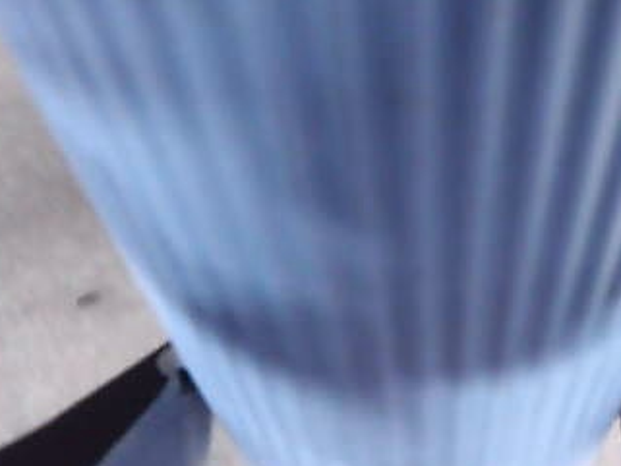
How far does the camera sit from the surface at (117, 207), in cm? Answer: Looks like 8.3 cm.
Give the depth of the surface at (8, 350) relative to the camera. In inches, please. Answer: I'd estimate 7.8 in.
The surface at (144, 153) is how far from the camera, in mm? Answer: About 72 mm.
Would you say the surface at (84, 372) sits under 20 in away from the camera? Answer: yes
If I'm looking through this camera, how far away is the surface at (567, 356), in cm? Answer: Close to 8.8 cm.
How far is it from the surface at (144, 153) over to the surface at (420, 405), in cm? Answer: It comes to 3.8 cm.
